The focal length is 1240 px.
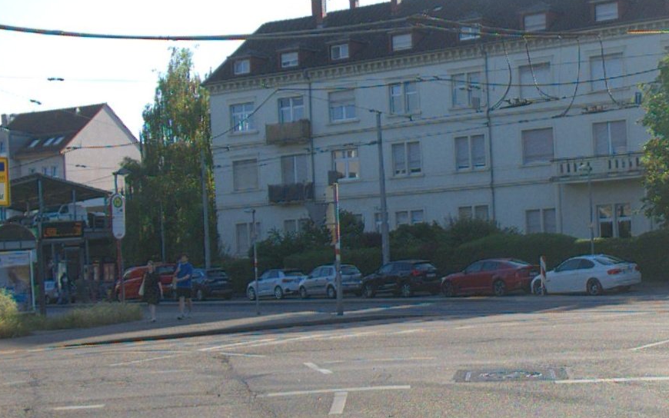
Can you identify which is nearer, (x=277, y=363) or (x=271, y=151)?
(x=277, y=363)

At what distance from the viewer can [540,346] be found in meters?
17.1

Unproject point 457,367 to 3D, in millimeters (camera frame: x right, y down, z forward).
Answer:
(1456, 1796, 14660)

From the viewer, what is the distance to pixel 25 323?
3680 centimetres

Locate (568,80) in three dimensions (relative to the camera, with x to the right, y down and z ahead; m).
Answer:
(13.05, -6.89, 68.57)

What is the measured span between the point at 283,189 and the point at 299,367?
63.4m

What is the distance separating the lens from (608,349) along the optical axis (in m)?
16.0

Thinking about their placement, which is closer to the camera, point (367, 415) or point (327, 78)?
point (367, 415)

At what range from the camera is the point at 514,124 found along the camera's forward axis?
70.5 meters

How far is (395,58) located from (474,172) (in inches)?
331

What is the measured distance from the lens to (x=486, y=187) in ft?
235

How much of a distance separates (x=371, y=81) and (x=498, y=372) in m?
62.8

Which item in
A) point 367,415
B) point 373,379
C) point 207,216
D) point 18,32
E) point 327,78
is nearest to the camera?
point 367,415

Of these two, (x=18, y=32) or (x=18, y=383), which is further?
(x=18, y=32)

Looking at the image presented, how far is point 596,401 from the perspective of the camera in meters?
11.3

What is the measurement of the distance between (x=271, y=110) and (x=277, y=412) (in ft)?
228

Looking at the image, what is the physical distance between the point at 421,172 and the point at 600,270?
31249 millimetres

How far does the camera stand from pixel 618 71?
67.0 m

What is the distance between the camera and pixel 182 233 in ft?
250

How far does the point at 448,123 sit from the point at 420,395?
61379mm

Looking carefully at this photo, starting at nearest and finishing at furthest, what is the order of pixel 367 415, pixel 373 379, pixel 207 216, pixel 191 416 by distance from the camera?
pixel 367 415 < pixel 191 416 < pixel 373 379 < pixel 207 216

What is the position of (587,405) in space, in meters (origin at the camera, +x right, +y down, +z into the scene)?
(2.30, 1.71, 11.13)

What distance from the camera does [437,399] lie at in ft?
39.3
